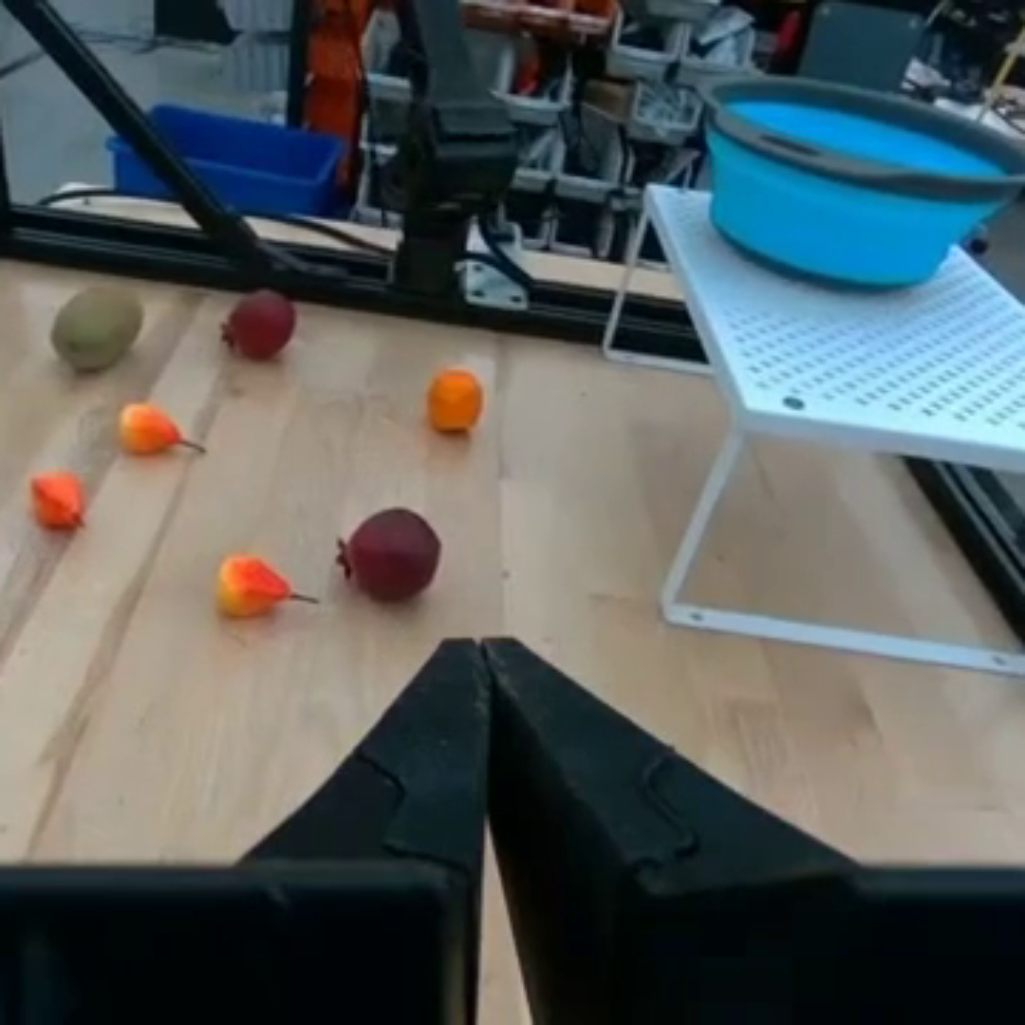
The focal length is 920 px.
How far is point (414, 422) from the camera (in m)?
0.62
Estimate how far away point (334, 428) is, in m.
0.61
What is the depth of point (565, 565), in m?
0.53
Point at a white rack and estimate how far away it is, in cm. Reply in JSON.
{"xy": [923, 371], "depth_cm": 46.8}
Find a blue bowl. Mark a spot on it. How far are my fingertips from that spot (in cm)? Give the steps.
Where the fingertips would meet: at (475, 676), depth: about 10.9 cm
Blue bowl: at (858, 180), depth: about 46.5 cm
Ahead = object depth - fingertip depth = 46.5 - 10.9 = 35.6 cm
Right of the fingertips: about 23.0 cm
Down from the fingertips: about -19.1 cm
Straight-line distance = sqrt(ahead^2 + right^2 + down^2) = sqrt(35.6^2 + 23.0^2 + (-19.1)^2) = 46.5 cm
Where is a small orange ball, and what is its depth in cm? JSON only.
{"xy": [454, 397], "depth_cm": 60.6}
